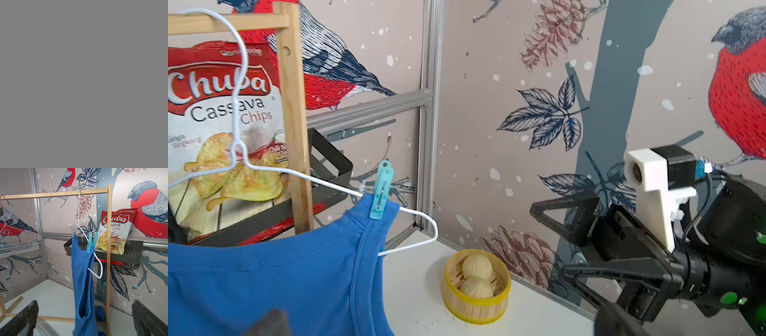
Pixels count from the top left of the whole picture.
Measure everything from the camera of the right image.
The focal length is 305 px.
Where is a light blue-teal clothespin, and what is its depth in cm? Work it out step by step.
Location: (382, 190)
Edges: (376, 219), (388, 160)
Size in pixels = √((388 - 376)² + (219 - 160)²) = 60 px
Real size ≈ 6.0 cm
Distance = focal length × real size / size in pixels = 305 × 6.0 / 60 = 30.5 cm
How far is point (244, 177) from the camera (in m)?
0.41
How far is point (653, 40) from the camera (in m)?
0.58
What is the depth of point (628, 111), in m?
0.64
